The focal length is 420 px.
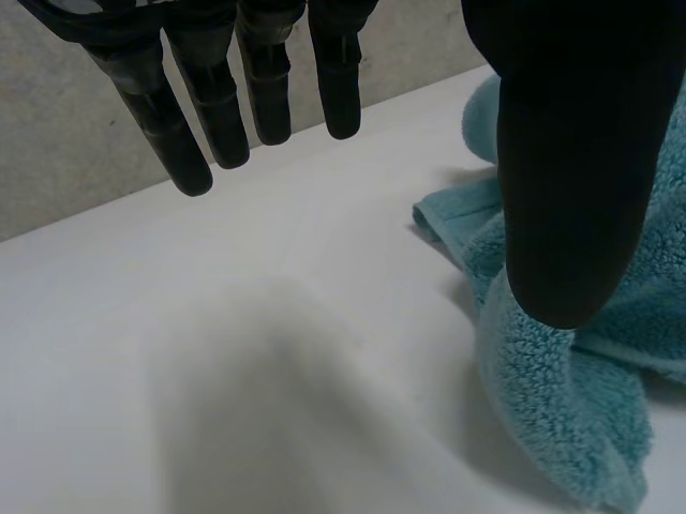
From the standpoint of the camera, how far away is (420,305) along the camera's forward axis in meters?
0.35

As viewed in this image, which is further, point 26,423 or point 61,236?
point 61,236

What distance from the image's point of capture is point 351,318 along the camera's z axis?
0.35 meters

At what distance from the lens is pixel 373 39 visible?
2.361 ft

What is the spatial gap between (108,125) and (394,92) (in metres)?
0.48

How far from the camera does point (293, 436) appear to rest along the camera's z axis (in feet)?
0.89

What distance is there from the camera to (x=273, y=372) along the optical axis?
1.035ft

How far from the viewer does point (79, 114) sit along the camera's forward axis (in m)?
0.55

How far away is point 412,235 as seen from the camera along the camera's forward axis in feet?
1.43

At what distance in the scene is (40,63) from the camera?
0.52 m

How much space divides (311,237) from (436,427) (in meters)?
0.25

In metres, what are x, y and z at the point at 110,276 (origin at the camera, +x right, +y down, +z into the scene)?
(-0.246, 0.017, 0.442)

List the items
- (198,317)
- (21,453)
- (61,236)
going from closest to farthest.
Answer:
(21,453), (198,317), (61,236)

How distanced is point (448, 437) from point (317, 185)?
37.3 centimetres

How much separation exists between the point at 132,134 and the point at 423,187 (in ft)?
1.36

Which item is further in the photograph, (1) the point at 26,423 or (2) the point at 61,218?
(2) the point at 61,218

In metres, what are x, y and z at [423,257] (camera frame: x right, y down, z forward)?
(0.076, -0.003, 0.403)
